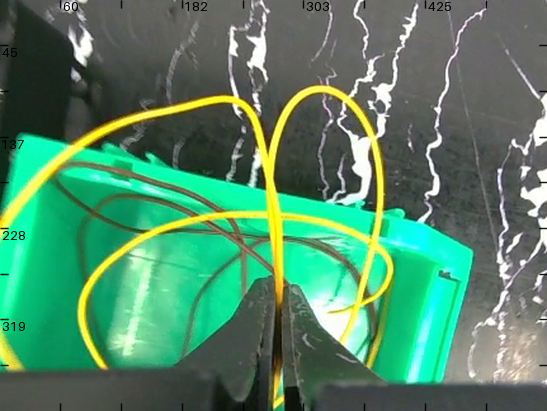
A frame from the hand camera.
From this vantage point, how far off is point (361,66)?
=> That's 25.0 centimeters.
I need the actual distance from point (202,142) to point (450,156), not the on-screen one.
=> About 12.5 centimeters apart.
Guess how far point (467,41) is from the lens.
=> Roughly 25.2 centimeters.
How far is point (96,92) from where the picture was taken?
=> About 24.7 centimeters from the camera.
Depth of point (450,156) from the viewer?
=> About 24.9 centimeters.
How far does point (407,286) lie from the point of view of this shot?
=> Estimated at 21.9 centimeters.
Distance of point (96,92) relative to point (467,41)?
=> About 18.7 centimeters apart.
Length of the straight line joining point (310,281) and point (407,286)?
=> 4.8 centimeters
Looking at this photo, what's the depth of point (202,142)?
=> Roughly 24.7 centimeters.
